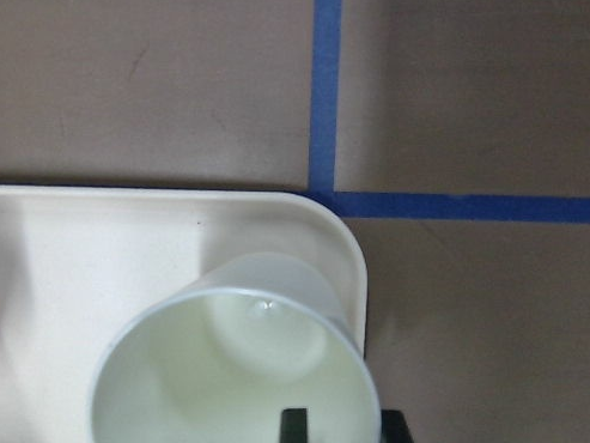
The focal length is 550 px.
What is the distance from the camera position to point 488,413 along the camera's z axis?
0.742 ft

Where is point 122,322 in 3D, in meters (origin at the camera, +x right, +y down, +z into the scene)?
(-0.070, 0.041, 0.225)

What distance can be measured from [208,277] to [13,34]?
0.116 m

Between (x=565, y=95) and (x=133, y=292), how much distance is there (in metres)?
0.180

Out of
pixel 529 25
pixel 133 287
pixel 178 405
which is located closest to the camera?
pixel 178 405

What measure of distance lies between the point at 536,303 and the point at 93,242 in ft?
0.575

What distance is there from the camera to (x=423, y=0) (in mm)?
197

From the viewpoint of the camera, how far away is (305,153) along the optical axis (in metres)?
0.209

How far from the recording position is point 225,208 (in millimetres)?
212

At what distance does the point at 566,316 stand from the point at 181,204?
0.516 ft

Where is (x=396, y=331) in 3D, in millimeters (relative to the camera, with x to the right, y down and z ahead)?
(41, 44, 221)

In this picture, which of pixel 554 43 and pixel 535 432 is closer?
pixel 554 43

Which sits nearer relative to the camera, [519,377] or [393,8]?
[393,8]

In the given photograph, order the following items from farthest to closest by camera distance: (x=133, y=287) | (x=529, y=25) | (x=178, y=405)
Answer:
(x=133, y=287) > (x=529, y=25) > (x=178, y=405)

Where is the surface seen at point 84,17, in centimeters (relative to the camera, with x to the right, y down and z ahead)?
(-7.6, -7.3, 20.4)

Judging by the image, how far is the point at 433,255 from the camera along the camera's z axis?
0.215 metres

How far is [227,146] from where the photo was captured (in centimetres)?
21.0

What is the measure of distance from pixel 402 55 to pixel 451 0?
0.081ft

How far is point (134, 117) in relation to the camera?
0.689ft

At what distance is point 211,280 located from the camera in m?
0.164

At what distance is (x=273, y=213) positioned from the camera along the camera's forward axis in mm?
210

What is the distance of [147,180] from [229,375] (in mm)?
81

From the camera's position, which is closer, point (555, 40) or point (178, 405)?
point (178, 405)
